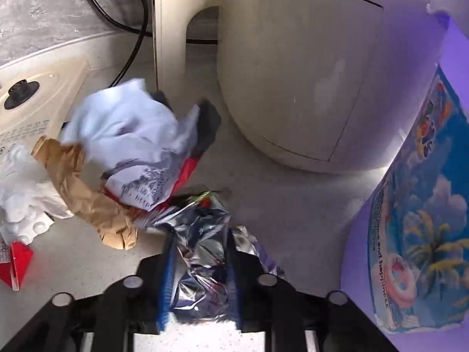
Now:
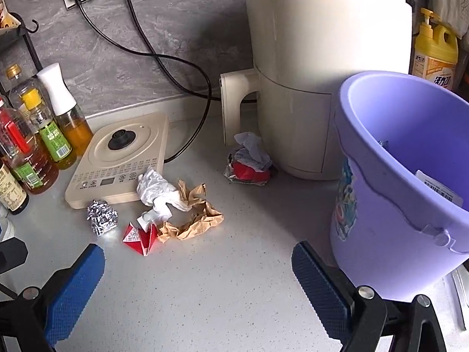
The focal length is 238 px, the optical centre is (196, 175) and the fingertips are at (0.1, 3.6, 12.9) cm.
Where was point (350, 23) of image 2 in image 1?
out of view
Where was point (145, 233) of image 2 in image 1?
[13, 254]
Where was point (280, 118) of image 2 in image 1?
[256, 49]
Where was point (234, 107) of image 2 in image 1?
[174, 34]
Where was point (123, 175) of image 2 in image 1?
[2, 148]
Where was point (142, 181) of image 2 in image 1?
[2, 165]
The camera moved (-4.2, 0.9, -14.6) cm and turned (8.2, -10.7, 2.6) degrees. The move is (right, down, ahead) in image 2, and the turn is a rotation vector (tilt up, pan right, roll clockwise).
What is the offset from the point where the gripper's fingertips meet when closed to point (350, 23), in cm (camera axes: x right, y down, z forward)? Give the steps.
Match in image 1: out of view, so can't triangulate
Depth ~ 14.9 cm
Right of the camera ~ 14.0 cm
Down from the camera ~ -13.9 cm
From the fingertips = (right, down, depth) - fingertips = (14.0, -13.9, 14.9) - (0.1, 3.6, 12.9) = (13.9, -17.5, 2.0) cm
Would closing now pinch that exact spot? no
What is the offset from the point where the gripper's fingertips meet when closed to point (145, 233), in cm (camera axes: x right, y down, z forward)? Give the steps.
Match in image 1: (13, 254)
Lens distortion: too large to triangulate
Depth ~ 29.1 cm
Right of the camera ~ -6.5 cm
Down from the camera ~ 7.3 cm
From the fingertips = (right, down, depth) - fingertips = (-6.5, 7.3, 29.1) - (0.1, 3.6, 12.9) = (-6.6, 3.7, 16.2) cm
Would closing now pinch that exact spot? no
